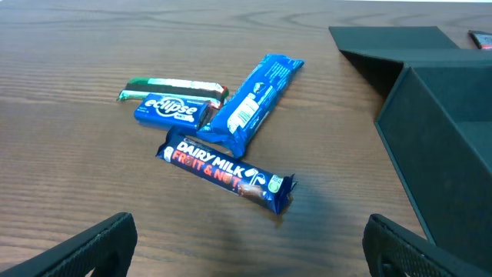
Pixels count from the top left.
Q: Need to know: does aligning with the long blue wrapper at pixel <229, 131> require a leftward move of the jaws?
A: yep
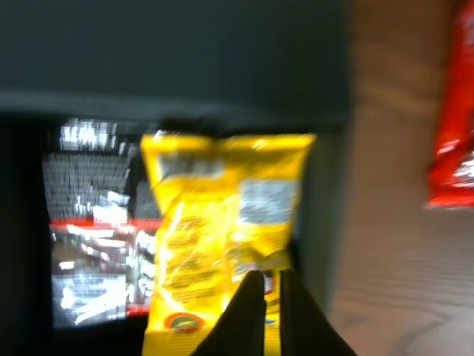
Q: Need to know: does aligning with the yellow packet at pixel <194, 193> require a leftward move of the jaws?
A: yep
